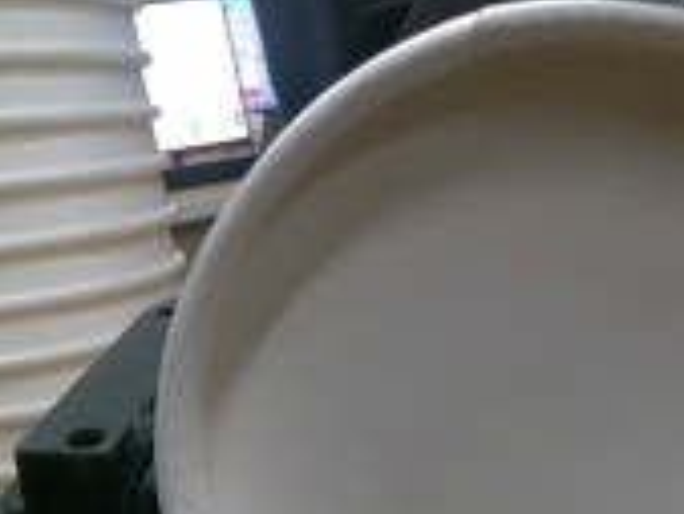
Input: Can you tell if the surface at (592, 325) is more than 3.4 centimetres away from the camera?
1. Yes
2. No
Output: 1
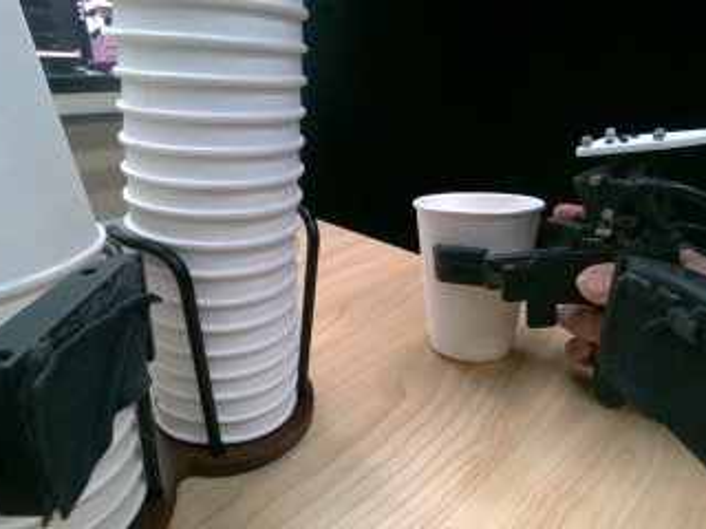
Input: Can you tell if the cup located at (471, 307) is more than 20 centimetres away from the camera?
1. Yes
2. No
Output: 1
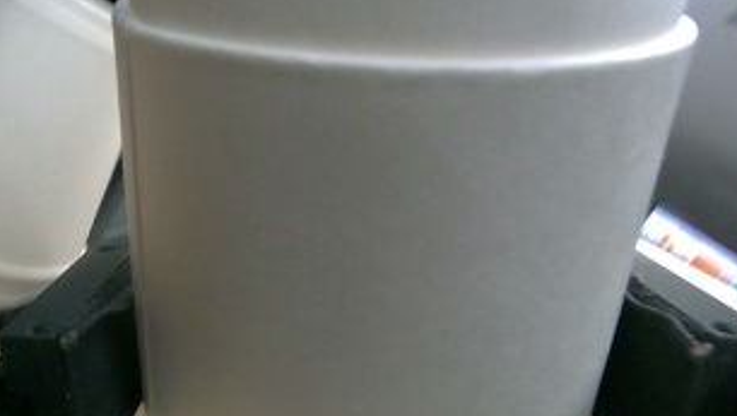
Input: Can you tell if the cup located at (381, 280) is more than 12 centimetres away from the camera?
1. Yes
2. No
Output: 2
